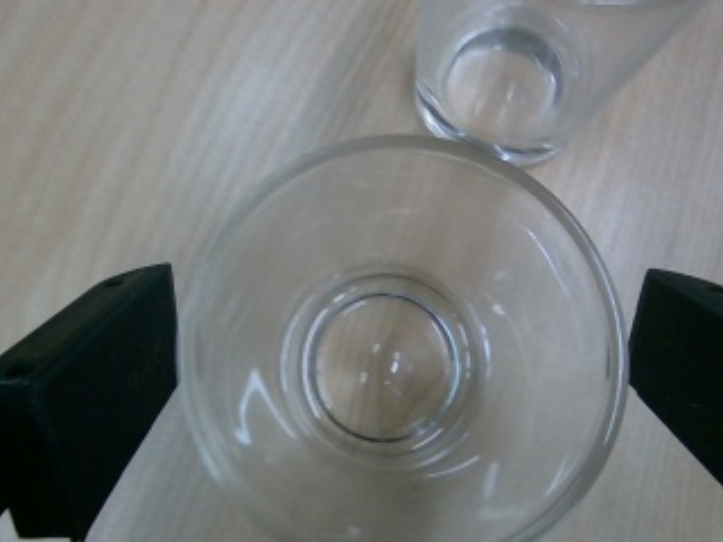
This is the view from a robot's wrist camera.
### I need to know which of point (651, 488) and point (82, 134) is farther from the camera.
point (82, 134)

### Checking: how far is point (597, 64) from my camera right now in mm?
approx. 172 millimeters

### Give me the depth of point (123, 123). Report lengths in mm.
approx. 185 millimeters

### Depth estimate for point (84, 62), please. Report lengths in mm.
approx. 191 millimeters

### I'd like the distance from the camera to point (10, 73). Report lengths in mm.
approx. 190 millimeters

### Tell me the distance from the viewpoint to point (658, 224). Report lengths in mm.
approx. 173 millimeters

